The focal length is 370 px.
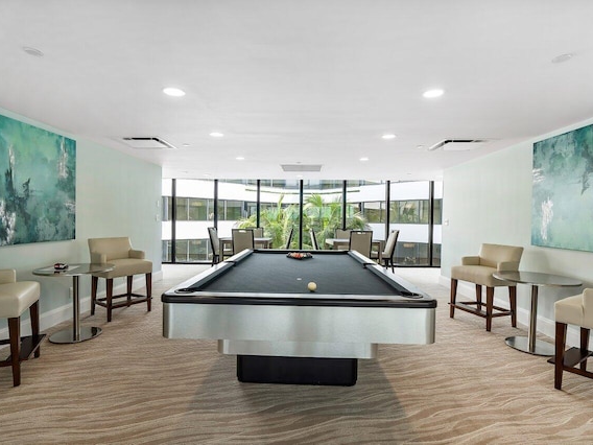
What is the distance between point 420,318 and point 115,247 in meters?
4.45

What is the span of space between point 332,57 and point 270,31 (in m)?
0.48

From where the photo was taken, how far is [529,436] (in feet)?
7.33

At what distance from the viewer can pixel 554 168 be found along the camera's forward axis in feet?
13.5

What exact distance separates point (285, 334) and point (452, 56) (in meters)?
1.95

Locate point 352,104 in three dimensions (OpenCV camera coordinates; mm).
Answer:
(500, -1049, 3283)

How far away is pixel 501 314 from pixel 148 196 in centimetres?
601

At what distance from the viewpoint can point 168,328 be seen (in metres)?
2.04

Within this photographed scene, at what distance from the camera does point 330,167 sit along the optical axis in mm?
7204

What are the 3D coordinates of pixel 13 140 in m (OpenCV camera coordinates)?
(-2.83, -0.82, 3.74)

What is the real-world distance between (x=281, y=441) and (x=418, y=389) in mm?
1224

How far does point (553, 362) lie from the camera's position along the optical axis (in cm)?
325

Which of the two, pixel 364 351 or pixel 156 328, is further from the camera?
pixel 156 328

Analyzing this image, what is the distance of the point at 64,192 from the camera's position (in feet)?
14.8

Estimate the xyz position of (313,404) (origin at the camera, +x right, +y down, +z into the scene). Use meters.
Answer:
(0.12, 1.27, 2.56)

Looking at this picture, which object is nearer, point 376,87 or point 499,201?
point 376,87

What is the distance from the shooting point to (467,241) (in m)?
6.34

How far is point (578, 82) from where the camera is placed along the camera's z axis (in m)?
2.63

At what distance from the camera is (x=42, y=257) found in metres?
4.21

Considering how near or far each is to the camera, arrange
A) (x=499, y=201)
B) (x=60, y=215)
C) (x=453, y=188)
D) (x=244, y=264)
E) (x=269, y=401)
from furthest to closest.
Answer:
(x=453, y=188)
(x=499, y=201)
(x=60, y=215)
(x=244, y=264)
(x=269, y=401)

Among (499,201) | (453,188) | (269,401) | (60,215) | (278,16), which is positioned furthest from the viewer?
(453,188)

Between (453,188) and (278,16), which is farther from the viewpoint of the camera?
(453,188)

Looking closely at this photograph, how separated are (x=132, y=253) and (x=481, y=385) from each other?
4.58 meters
